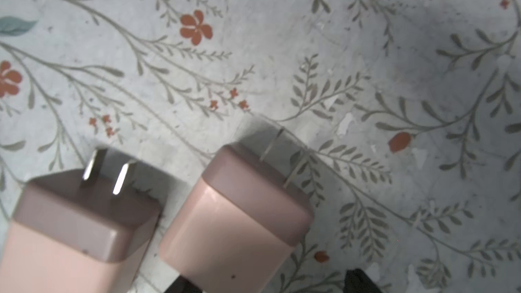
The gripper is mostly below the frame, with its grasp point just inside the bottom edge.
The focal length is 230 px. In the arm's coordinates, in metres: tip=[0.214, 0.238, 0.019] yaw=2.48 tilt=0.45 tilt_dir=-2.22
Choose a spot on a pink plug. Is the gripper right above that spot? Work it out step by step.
Pink plug: pixel (238, 229)
Spot straight below the gripper: (280, 266)
Offset right in the picture ≈ -0.015 m
Offset up in the picture ≈ 0.025 m
Picture right, in the arm's axes = (cos(yaw), sin(yaw)) = (cos(2.48), sin(2.48)) = (-0.789, 0.614)
Picture up, in the arm's axes = (-sin(yaw), cos(yaw)) = (-0.614, -0.789)
Move = offset right × picture right + offset up × picture up = -0.015 × (-0.789, 0.614) + 0.025 × (-0.614, -0.789) = (-0.004, -0.029) m
New position = tip + move = (0.214, 0.238) + (-0.004, -0.029) = (0.210, 0.209) m
Length of the move = √((-0.004)² + (-0.029)²) = 0.029 m
Lined up (within 0.02 m)? 0.029 ≥ 0.02, so no
